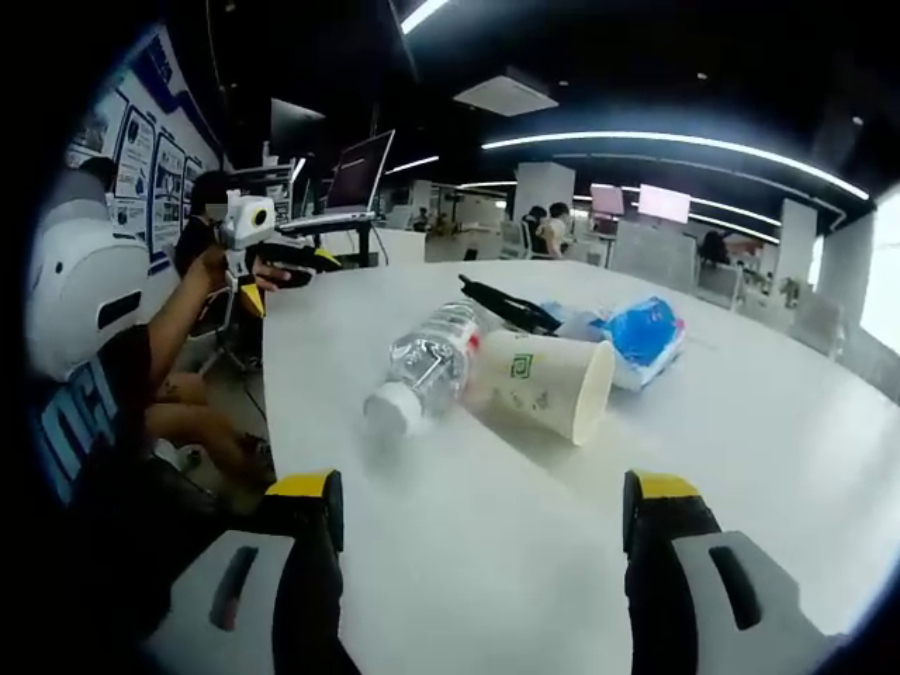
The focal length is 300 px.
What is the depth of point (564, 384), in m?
0.17
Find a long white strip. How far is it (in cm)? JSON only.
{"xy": [677, 139], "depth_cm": 270.8}
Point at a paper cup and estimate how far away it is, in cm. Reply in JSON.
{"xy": [554, 380], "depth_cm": 17.5}
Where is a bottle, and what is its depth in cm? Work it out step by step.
Position in the image: (429, 369)
Endpoints: (391, 351), (465, 386)
Apparent size = √((465 - 391)² + (386 - 351)²) = 82 px
True size ≈ 5.9 cm
Depth = focal length · true size / apparent size = 300 · 5.9 / 82 = 21.6 cm
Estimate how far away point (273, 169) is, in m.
3.19
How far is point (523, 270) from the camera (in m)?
0.84
